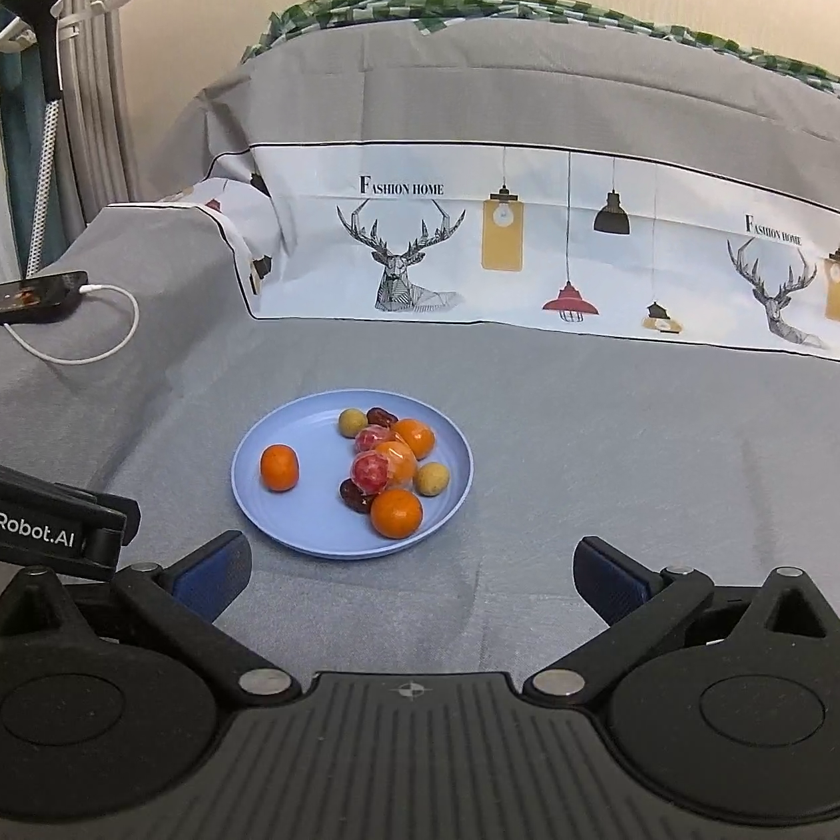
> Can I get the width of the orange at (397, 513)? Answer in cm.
3.8 centimeters.
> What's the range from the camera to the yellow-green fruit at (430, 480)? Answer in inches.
15.3 inches.
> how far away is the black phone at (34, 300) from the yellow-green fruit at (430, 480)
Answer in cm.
38.2 centimeters.
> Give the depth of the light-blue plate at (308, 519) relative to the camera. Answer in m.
0.373 meters.
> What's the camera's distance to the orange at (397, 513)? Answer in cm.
35.1 centimeters.
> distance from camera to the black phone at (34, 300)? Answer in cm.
33.7 centimeters.
